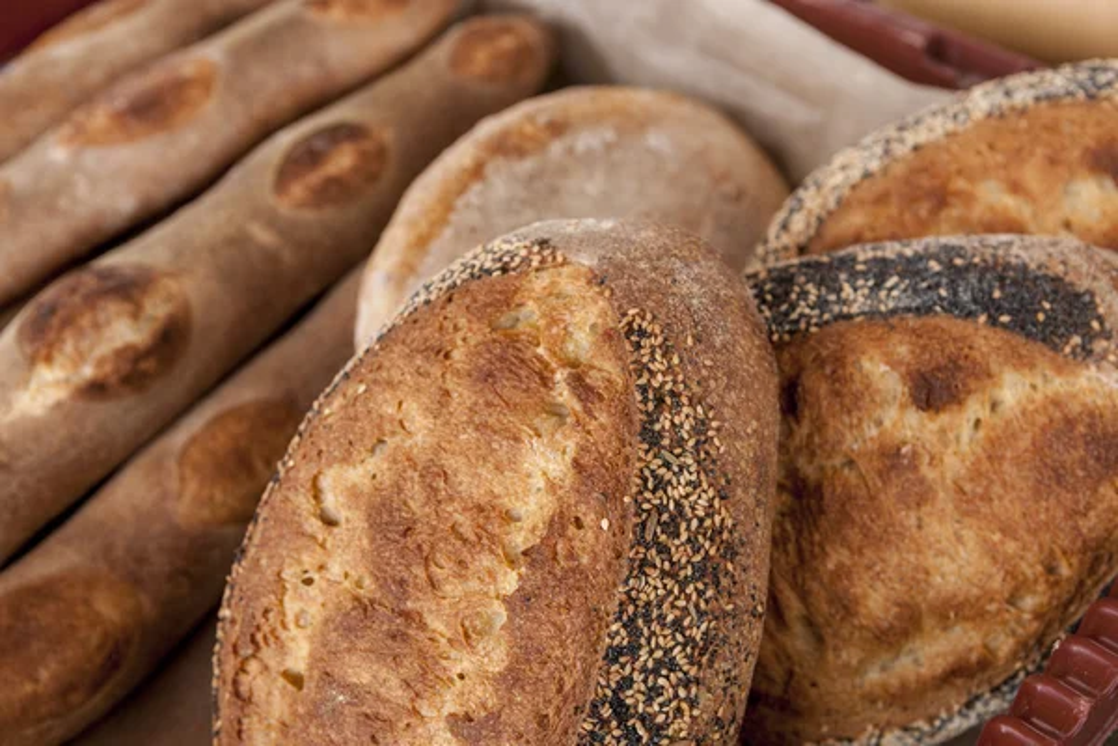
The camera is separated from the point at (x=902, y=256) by 40.4 centimeters.
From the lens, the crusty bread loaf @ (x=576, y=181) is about 50.4 centimeters away.
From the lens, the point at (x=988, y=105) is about 45.3 centimeters away.
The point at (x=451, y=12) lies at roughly 62.3 centimeters from the camera.
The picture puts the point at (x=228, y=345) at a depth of 52.5 centimeters.
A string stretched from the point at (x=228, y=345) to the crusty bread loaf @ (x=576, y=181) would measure 13.2 centimeters.
